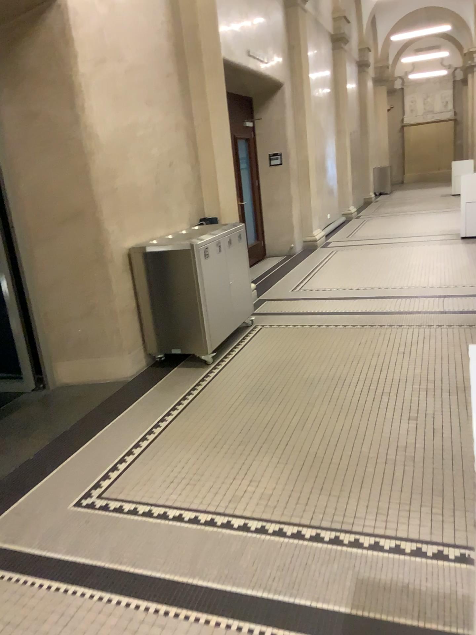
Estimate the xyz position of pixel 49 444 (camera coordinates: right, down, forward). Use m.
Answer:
(-1.14, 0.81, 3.21)

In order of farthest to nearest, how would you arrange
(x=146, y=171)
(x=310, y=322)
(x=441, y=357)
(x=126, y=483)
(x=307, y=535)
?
(x=310, y=322) → (x=146, y=171) → (x=441, y=357) → (x=126, y=483) → (x=307, y=535)

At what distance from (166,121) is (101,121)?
1.03 m

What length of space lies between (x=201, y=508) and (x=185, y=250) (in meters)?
2.09

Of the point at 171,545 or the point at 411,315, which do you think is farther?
the point at 411,315

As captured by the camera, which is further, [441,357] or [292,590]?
[441,357]

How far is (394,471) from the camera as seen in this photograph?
2.56 m

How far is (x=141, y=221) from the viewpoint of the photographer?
14.4ft

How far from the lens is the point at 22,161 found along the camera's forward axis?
12.3 ft

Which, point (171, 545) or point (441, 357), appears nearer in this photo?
point (171, 545)

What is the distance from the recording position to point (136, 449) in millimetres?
3055

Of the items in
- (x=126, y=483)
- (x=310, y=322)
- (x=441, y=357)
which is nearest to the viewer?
(x=126, y=483)

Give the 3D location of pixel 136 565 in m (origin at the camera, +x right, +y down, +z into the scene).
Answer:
(-0.40, 1.02, 2.12)

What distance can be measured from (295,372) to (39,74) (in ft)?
9.00

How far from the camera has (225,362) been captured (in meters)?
4.26

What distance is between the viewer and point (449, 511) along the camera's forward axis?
7.34ft

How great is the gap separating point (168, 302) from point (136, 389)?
0.72m

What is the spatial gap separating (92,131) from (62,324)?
4.80ft

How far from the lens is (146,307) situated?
419 cm

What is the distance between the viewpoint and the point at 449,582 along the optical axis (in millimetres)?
1865

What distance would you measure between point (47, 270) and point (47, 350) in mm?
636

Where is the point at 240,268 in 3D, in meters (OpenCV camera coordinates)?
(0.03, -0.39, 4.79)

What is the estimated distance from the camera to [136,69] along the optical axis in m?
4.29
